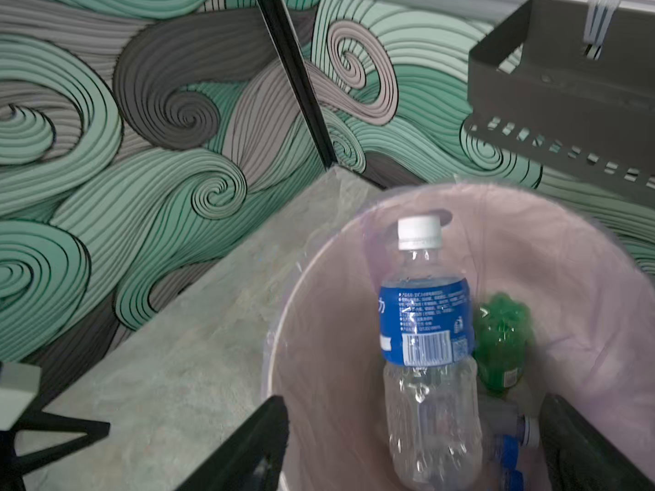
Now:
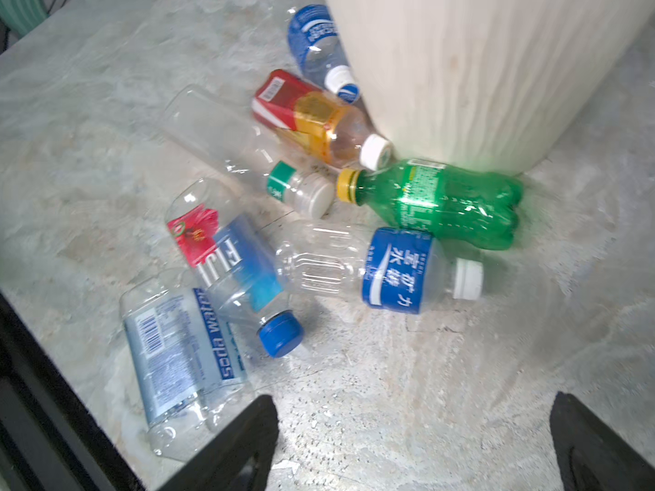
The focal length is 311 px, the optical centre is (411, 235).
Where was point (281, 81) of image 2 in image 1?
hidden
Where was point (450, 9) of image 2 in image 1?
out of view
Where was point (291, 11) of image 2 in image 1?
hidden
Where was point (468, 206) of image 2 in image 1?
out of view
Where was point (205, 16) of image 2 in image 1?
[263, 324]
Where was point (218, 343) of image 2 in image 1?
out of view
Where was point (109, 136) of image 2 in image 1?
[177, 443]
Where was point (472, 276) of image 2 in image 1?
out of view
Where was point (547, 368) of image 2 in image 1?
out of view
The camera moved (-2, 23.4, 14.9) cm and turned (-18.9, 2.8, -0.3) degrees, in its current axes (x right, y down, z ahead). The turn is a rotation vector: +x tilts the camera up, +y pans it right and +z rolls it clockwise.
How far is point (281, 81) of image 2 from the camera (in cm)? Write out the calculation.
Same point in image 1: hidden, so can't triangulate
Estimated depth ≈ 29.4 cm
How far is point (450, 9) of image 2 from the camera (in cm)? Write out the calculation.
Same point in image 1: out of view, so can't triangulate
Estimated depth ≈ 14.0 cm
